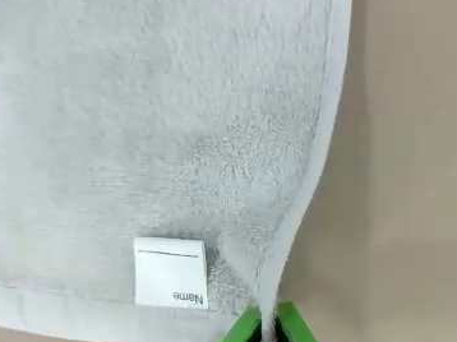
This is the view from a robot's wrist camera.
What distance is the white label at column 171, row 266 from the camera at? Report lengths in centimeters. 18.0 centimeters
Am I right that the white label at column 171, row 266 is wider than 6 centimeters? nope
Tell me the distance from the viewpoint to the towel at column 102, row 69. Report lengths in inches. 6.2 inches
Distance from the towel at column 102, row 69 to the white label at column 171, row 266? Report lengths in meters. 0.080 meters
